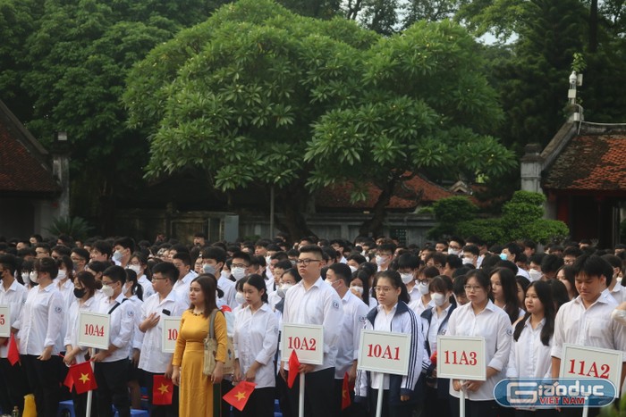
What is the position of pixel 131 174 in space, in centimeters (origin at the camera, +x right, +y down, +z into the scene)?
(-624, -117, 3375)

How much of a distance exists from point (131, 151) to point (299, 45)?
8912 millimetres

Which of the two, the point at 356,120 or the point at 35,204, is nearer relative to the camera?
the point at 356,120

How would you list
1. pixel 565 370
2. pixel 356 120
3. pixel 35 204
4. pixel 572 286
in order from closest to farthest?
pixel 565 370
pixel 572 286
pixel 356 120
pixel 35 204

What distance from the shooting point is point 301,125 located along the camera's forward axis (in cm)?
2539

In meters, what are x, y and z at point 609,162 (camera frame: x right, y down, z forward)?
(8.78, -1.38, 29.14)

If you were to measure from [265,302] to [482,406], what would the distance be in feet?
7.96

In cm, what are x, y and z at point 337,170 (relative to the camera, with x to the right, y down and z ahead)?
(60, -92, 2416)

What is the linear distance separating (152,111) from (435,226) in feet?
28.9

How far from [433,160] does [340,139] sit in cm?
229

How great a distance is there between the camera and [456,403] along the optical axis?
26.9ft

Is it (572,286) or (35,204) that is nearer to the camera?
(572,286)

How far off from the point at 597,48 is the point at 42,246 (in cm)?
2501

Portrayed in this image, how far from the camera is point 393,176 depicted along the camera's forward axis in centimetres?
2628

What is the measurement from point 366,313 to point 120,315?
2.51 m

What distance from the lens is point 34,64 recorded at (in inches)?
1245

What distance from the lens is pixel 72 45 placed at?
31562 mm

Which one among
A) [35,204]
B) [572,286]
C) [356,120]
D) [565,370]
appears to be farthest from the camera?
[35,204]

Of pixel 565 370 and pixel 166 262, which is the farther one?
pixel 166 262

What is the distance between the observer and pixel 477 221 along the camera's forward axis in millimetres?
26641

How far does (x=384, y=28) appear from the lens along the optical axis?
43969 mm

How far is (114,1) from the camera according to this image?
110ft

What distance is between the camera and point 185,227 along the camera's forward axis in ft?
105
